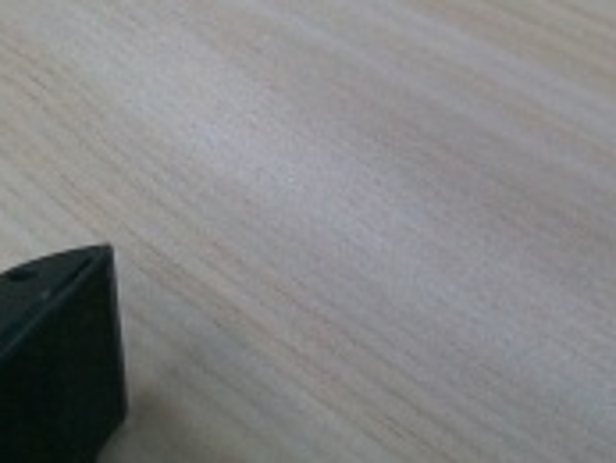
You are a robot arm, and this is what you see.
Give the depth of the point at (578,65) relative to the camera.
About 12.3 cm from the camera.
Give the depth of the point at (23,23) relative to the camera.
About 14.0 cm from the camera.
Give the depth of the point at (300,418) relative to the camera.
About 10.6 cm from the camera.
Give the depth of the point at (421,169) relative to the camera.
About 11.9 cm from the camera.
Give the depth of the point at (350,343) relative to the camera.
About 10.9 cm from the camera.
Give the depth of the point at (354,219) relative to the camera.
About 11.7 cm from the camera.
